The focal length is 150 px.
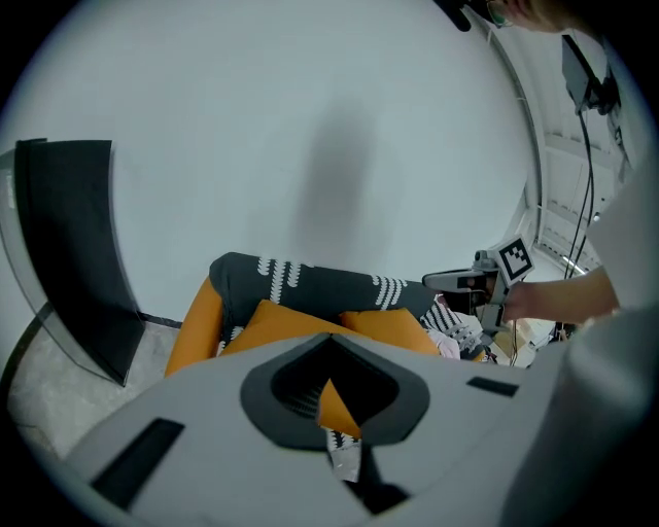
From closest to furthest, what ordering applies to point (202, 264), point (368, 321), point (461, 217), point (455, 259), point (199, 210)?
point (199, 210) → point (202, 264) → point (368, 321) → point (461, 217) → point (455, 259)

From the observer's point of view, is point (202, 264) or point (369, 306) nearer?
point (202, 264)

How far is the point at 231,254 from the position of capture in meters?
0.569

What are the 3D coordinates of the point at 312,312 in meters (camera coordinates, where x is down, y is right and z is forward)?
(0.259, -0.078, 0.749)

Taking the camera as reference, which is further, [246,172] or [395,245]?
[395,245]

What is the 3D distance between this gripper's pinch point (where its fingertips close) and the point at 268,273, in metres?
0.570

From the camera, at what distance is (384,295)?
2.928ft

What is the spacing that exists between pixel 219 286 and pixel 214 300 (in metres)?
0.057

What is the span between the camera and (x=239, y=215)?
521mm

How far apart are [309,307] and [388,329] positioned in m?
0.427

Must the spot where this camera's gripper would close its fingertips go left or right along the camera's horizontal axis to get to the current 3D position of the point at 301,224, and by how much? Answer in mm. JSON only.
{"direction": "left", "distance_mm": 117}

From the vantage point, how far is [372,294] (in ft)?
2.806

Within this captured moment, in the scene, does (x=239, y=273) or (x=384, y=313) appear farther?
(x=384, y=313)

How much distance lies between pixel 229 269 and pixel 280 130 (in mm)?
541

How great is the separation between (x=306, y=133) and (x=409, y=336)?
1.021 metres

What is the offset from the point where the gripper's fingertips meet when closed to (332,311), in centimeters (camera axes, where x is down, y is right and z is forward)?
(21.3, 1.2, 67.7)

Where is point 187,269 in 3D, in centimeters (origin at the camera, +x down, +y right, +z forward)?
(3.8, -61.2, 54.4)

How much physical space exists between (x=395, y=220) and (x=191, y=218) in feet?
2.943

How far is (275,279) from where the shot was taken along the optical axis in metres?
0.634

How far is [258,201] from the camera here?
51.9cm

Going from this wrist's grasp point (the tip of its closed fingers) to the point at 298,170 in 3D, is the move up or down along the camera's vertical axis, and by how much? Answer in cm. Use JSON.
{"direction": "up", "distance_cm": 37.6}

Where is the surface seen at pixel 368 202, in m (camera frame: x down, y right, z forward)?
(-0.255, 0.175, 0.646)

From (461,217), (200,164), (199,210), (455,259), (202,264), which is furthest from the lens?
(455,259)

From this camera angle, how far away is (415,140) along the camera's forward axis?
0.540m

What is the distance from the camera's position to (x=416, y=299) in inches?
40.59

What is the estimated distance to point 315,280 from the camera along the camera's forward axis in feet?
2.344

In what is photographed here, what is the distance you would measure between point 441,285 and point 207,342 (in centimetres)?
62.3
